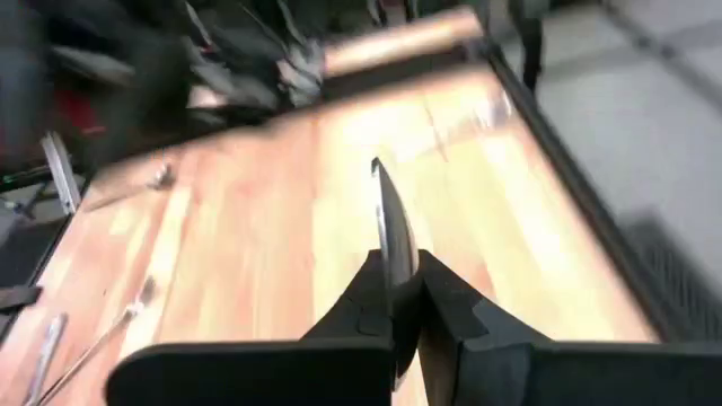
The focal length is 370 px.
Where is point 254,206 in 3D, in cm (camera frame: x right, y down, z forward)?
(-15.7, 0.3, 52.4)

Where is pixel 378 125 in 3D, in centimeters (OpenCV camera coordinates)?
(2.4, -12.7, 58.6)

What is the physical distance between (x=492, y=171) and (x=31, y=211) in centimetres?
77.3

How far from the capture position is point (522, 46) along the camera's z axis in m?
0.612

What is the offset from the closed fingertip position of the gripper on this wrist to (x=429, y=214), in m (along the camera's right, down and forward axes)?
(0.070, -0.006, 0.340)

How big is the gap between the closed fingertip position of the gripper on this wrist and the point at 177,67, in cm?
17.3

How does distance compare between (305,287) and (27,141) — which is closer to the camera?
(27,141)

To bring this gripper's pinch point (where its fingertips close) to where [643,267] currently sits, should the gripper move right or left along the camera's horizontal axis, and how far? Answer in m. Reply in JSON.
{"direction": "right", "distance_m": 0.255}

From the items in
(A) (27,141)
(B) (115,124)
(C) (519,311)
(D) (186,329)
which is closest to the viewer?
(A) (27,141)

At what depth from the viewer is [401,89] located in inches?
25.20

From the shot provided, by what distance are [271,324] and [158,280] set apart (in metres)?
0.185

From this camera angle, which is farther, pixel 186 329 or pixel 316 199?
pixel 316 199

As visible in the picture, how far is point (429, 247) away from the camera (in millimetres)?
418

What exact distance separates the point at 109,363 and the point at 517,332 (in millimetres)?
491

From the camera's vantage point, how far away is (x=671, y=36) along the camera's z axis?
195.3 centimetres

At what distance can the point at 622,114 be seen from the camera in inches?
65.63

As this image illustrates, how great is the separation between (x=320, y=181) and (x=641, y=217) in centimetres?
133.1

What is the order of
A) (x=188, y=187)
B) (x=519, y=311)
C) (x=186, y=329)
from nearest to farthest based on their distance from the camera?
(x=519, y=311) → (x=186, y=329) → (x=188, y=187)

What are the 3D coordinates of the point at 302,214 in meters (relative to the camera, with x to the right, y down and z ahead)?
(-0.082, 0.013, 0.494)

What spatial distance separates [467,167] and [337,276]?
224mm

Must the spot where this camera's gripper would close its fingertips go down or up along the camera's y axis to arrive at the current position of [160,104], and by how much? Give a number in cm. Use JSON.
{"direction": "up", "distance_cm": 7.4}

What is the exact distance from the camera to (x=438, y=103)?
593 millimetres

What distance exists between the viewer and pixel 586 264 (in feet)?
1.193

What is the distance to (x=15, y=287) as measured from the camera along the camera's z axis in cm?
51.3

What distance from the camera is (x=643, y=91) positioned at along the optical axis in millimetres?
1728

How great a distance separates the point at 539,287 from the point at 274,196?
0.359 metres

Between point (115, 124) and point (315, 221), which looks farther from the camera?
point (315, 221)
